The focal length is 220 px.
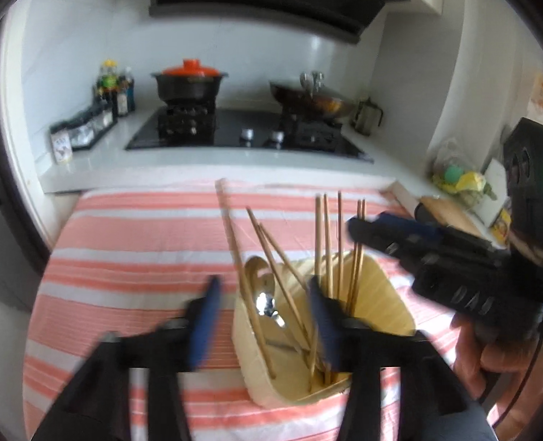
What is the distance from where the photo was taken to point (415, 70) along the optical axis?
0.632 m

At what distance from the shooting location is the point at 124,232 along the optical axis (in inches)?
13.20

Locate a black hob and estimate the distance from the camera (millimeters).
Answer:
(247, 133), 566 millimeters

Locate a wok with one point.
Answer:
[311, 97]

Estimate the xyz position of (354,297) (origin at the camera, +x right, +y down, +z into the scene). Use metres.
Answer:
(0.095, 0.086, 0.230)

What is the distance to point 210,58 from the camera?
2.371ft

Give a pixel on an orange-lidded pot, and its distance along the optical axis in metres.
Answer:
(190, 82), 0.513 metres

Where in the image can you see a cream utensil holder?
[380, 295]

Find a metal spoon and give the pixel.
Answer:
[262, 292]

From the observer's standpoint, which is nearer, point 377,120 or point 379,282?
point 379,282

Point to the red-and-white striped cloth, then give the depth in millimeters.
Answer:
(138, 245), 323 millimeters

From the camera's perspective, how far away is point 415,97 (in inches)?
26.76

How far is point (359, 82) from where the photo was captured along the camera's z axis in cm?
91.2

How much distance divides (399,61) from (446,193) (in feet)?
2.067

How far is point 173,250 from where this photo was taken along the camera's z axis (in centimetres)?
33.4

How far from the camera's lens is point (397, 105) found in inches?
30.98

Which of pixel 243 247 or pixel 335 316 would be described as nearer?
pixel 335 316

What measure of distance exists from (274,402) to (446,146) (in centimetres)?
95.4

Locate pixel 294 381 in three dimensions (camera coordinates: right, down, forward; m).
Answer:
(0.030, 0.195, 0.218)

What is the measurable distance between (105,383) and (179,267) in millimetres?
283

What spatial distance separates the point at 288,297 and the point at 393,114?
39.07 inches

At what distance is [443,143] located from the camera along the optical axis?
64.8 cm

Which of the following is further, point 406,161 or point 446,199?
point 406,161
